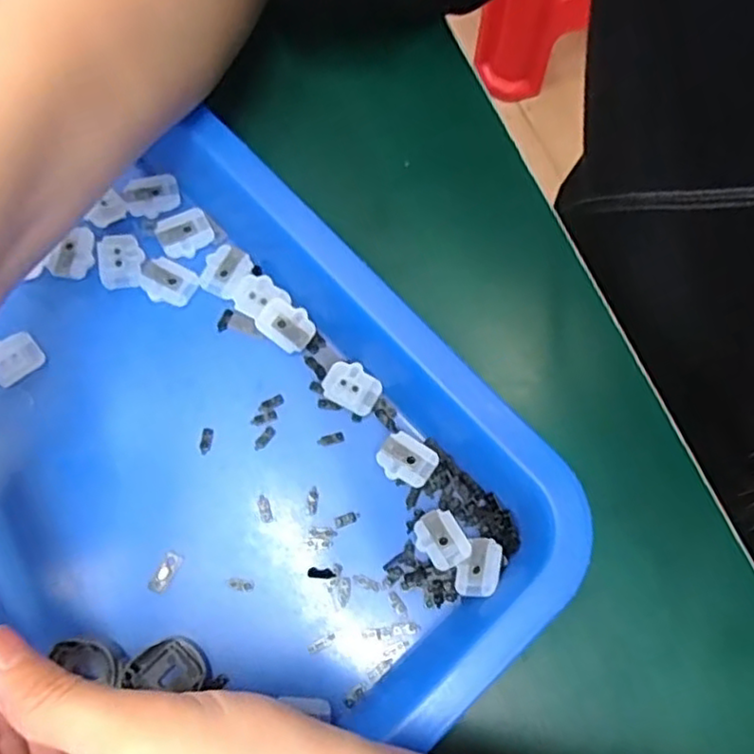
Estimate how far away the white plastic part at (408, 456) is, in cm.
25.9
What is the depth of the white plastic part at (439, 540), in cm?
25.4
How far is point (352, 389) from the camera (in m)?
0.261
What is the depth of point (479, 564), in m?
0.245
